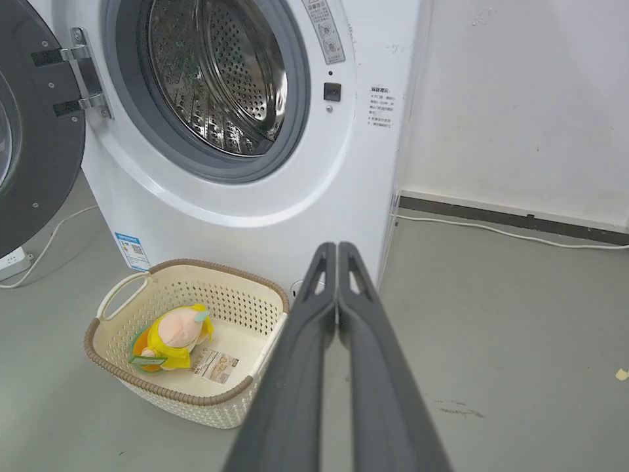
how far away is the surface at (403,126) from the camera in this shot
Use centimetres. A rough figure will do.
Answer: 40
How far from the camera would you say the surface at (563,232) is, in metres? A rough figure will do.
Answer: 0.92
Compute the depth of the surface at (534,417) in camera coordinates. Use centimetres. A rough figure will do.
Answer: 54
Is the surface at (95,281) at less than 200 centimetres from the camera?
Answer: Yes
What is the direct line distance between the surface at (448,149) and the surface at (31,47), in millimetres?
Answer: 909
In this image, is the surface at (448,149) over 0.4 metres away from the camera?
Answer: Yes
